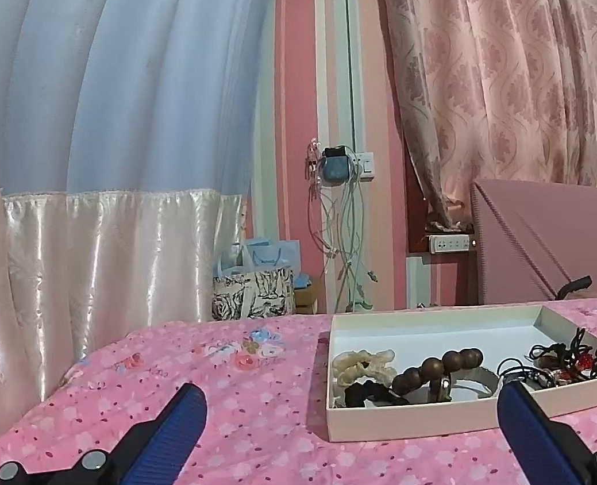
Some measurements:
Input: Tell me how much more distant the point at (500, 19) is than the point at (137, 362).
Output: 60.4 cm
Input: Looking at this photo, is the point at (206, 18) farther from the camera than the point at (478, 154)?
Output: no
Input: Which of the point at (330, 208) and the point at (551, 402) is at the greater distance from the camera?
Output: the point at (330, 208)
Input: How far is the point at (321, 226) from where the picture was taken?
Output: 122.1 cm
